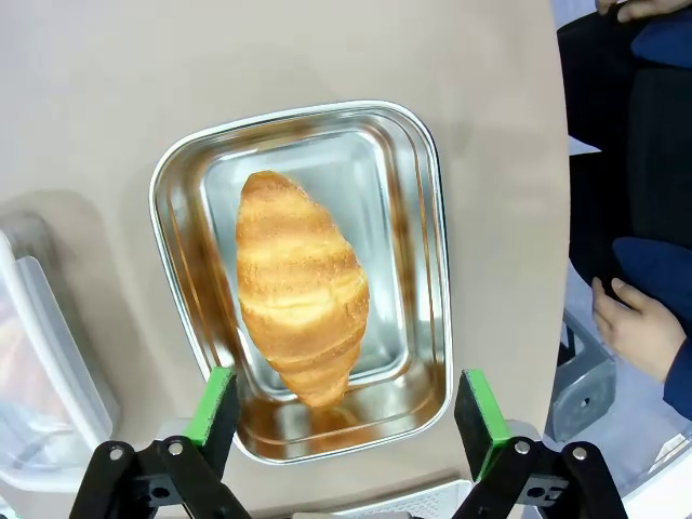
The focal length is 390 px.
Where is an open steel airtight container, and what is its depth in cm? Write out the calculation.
Location: (433, 249)
Opposite edges: (177, 305), (447, 260)
Apparent span = √((447 − 177)² + (305 − 260)²) = 274 px
Physical span ≈ 12.8 cm
Distance from the camera = focal length × physical span ÷ apparent span = 390 × 12.8 ÷ 274 = 18.2 cm
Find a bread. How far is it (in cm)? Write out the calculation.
Location: (301, 283)
Opposite edges: (238, 292), (369, 292)
Apparent span = 369 − 238 = 131 px
Physical span ≈ 6.8 cm
Distance from the camera = focal length × physical span ÷ apparent span = 390 × 6.8 ÷ 131 = 20.2 cm
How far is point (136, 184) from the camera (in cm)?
19.9
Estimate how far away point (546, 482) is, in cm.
7.9
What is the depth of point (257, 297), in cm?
18.6
